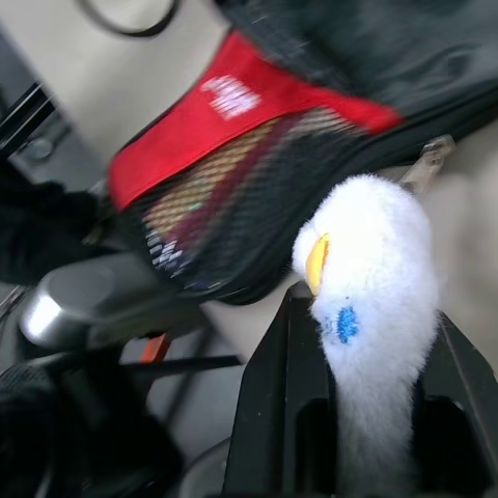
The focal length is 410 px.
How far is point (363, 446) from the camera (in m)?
0.061
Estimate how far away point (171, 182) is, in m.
0.206
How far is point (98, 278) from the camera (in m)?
0.349
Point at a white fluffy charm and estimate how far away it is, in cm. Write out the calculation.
Pixel: (372, 281)
Edge pixels: (322, 344), (437, 328)
Size in pixels = sqrt((437 - 322)^2 + (344 - 328)^2) = 116 px
True size: about 2.0 cm
Depth = focal length * true size / size in pixels = 410 * 2.0 / 116 = 7.1 cm
